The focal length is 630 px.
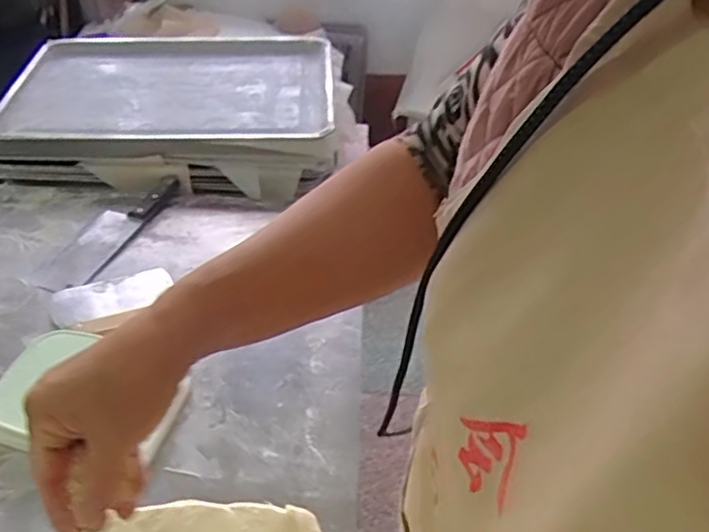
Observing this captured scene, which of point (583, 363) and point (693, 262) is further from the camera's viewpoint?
point (583, 363)

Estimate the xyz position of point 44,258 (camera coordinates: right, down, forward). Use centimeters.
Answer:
(-44.1, -1.0, 85.4)

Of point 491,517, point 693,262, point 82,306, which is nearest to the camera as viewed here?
point 693,262

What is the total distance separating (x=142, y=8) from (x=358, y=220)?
190.3 cm

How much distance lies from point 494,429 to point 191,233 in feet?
2.49

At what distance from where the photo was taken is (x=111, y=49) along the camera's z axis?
4.278ft

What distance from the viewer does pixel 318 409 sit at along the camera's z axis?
0.71 meters

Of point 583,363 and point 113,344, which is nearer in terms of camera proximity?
point 583,363

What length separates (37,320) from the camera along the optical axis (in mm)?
778

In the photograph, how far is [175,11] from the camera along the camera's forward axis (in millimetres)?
2006

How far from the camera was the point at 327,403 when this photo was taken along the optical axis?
714mm

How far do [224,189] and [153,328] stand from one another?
678 mm

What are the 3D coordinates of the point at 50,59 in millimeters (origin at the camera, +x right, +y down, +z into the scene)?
(-618, -419, 1211)

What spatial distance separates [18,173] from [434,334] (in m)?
0.96

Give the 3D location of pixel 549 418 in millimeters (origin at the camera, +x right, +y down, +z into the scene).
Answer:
(60, 48, 210)

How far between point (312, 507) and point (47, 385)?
1.116ft

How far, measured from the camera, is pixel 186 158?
1.00m

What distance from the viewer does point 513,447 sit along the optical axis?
22.7 cm

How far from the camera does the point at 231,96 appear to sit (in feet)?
3.70

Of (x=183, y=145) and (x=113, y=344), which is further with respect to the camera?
(x=183, y=145)

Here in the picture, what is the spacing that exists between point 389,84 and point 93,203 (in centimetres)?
137.6

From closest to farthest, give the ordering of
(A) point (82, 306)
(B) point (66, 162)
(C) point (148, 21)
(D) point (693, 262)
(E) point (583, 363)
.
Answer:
(D) point (693, 262) < (E) point (583, 363) < (A) point (82, 306) < (B) point (66, 162) < (C) point (148, 21)

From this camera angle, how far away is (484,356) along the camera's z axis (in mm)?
249
